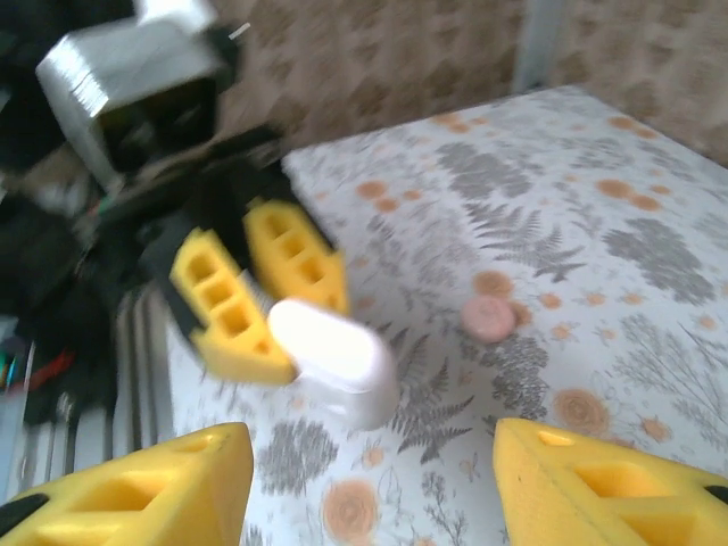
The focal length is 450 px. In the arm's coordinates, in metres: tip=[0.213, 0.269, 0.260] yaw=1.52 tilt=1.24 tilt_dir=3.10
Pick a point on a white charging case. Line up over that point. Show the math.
White charging case: at (345, 363)
Spot straight below the gripper: below the image
Offset right in the image ≈ -0.009 m
Offset up in the image ≈ 0.043 m
Image right, in the arm's axes = (cos(yaw), sin(yaw)) = (cos(1.52), sin(1.52)) = (0.051, 0.999)
Image up, in the arm's axes = (-sin(yaw), cos(yaw)) = (-0.999, 0.051)
Move = offset right · image right + offset up · image up = -0.009 · (0.051, 0.999) + 0.043 · (-0.999, 0.051) = (-0.043, -0.007) m
Goal = tip + move = (0.213, 0.269) + (-0.043, -0.007) = (0.170, 0.262) m
Distance to move = √((-0.043)² + (-0.007)²) = 0.044 m
Lined up already (within 0.02 m)? 0.044 ≥ 0.02, so no
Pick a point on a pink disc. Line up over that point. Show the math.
Pink disc: at (486, 315)
Spot straight below the gripper: below the image
Offset right in the image ≈ 0.100 m
Offset up in the image ≈ 0.216 m
Image right, in the arm's axes = (cos(yaw), sin(yaw)) = (cos(1.52), sin(1.52)) = (0.051, 0.999)
Image up, in the arm's axes = (-sin(yaw), cos(yaw)) = (-0.999, 0.051)
Move = offset right · image right + offset up · image up = 0.100 · (0.051, 0.999) + 0.216 · (-0.999, 0.051) = (-0.211, 0.111) m
Goal = tip + move = (0.213, 0.269) + (-0.211, 0.111) = (0.002, 0.380) m
Distance to move = √((-0.211)² + 0.111²) = 0.238 m
Lined up already (within 0.02 m)? 0.238 ≥ 0.02, so no
